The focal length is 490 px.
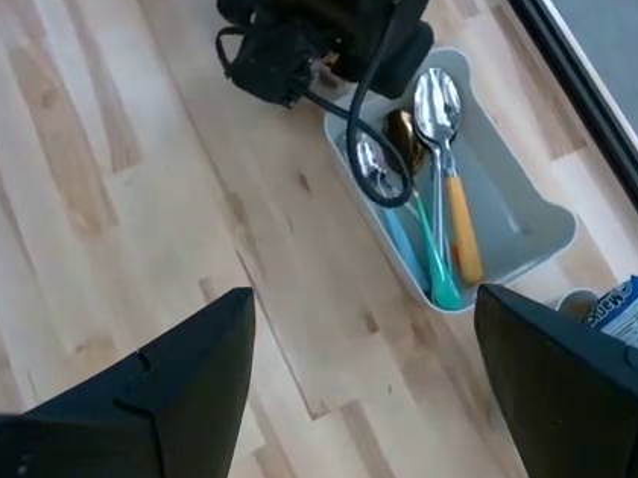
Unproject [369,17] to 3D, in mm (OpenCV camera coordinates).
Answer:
(29, -126, 279)

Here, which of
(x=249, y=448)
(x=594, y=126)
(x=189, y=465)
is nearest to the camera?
(x=189, y=465)

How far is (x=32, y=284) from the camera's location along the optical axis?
455 mm

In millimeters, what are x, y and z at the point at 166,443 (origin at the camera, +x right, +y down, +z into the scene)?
(-19, 26, 63)

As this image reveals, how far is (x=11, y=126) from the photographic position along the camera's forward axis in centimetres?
48.5

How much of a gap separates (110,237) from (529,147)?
40.9 centimetres

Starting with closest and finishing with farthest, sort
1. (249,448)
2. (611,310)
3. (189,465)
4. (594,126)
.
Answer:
(189,465), (611,310), (249,448), (594,126)

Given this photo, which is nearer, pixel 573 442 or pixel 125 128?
pixel 573 442

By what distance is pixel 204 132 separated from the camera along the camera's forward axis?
483 mm

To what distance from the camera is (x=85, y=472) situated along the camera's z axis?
4.6 cm

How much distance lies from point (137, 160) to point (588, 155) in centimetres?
43.7

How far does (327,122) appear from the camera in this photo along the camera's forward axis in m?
0.47

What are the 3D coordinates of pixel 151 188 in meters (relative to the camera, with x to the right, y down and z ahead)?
(-0.159, -0.048, 0.472)

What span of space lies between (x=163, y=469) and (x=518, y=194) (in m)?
0.43

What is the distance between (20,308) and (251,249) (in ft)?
0.70

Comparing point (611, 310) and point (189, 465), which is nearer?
point (189, 465)

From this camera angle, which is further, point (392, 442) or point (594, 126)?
point (594, 126)

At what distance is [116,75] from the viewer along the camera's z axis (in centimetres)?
49.6

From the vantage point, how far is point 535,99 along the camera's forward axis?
0.49 metres

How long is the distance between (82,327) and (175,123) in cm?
20.8

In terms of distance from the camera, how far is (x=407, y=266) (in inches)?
16.75

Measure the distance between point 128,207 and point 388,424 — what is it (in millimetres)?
308

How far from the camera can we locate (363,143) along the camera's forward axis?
0.46 meters
